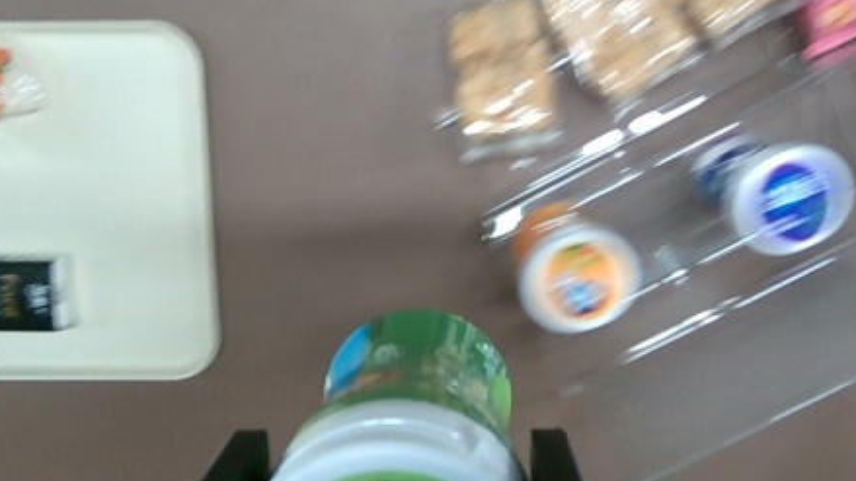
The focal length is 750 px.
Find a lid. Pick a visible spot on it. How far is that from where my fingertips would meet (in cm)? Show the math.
Where the fingertips would meet: pixel (404, 457), depth ≈ 15.5 cm
Lid: pixel (790, 189), depth ≈ 38.7 cm
Ahead = object depth - fingertip depth = 38.7 - 15.5 = 23.2 cm
Right of the fingertips ≈ 18.5 cm
Down from the fingertips ≈ -5.8 cm
Distance = sqrt(ahead^2 + right^2 + down^2) = sqrt(23.2^2 + 18.5^2 + (-5.8)^2) = 30.2 cm
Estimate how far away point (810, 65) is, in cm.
54.3
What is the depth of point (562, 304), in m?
0.396
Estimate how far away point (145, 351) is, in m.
0.576
